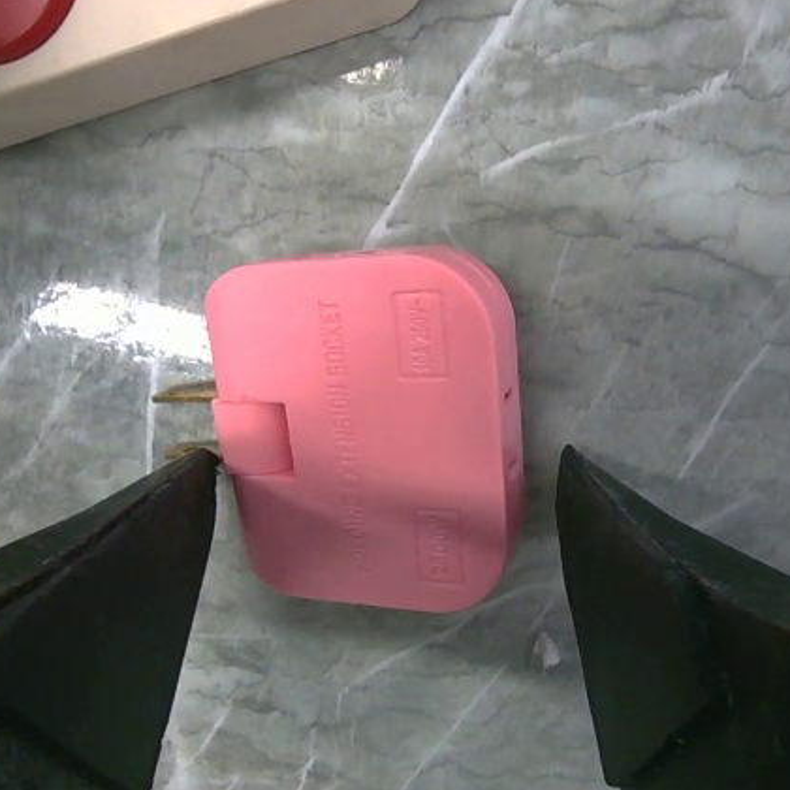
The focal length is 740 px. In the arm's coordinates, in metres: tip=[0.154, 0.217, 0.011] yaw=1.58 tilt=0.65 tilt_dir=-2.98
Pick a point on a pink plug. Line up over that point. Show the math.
Pink plug: at (367, 424)
Spot straight below the gripper: (382, 473)
Offset right in the picture ~ 0.000 m
Offset up in the picture ~ 0.015 m
Picture right, in the arm's axes = (cos(yaw), sin(yaw)) = (cos(1.58), sin(1.58)) = (-0.009, 1.000)
Picture up, in the arm's axes = (-sin(yaw), cos(yaw)) = (-1.000, -0.009)
Move = offset right * picture right + offset up * picture up = 0.000 * (-0.009, 1.000) + 0.015 * (-1.000, -0.009) = (-0.015, 0.000) m
New position = tip + move = (0.154, 0.217) + (-0.015, 0.000) = (0.139, 0.217) m
Length of the move = sqrt((-0.015)**2 + 0.000**2) = 0.015 m
Lined up before moving (within 0.02 m)? 0.015 < 0.02, so yes
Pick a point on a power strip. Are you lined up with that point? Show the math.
Power strip: at (170, 19)
Spot straight below the gripper: (382, 473)
Offset right in the picture ~ -0.027 m
Offset up in the picture ~ 0.080 m
Picture right, in the arm's axes = (cos(yaw), sin(yaw)) = (cos(1.58), sin(1.58)) = (-0.009, 1.000)
Picture up, in the arm's axes = (-sin(yaw), cos(yaw)) = (-1.000, -0.009)
Move = offset right * picture right + offset up * picture up = -0.027 * (-0.009, 1.000) + 0.080 * (-1.000, -0.009) = (-0.080, -0.028) m
New position = tip + move = (0.154, 0.217) + (-0.080, -0.028) = (0.074, 0.189) m
Length of the move = sqrt((-0.080)**2 + (-0.028)**2) = 0.085 m
Lined up (within 0.02 m)? 0.085 >= 0.02, so no
